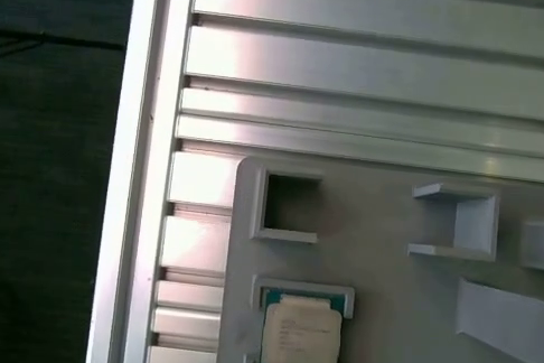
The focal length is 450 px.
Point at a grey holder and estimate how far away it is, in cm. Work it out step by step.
Pixel: (474, 241)
Opposite edges: (452, 256), (458, 184)
Size in the image = √((458 − 452)² + (256 − 184)²) = 72 px
Physical size ≈ 3.8 cm
Depth = focal length × physical size ÷ size in the image = 450 × 3.8 ÷ 72 = 23.8 cm
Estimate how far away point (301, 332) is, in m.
0.250
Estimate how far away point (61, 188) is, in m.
1.121
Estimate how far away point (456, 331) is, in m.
0.266
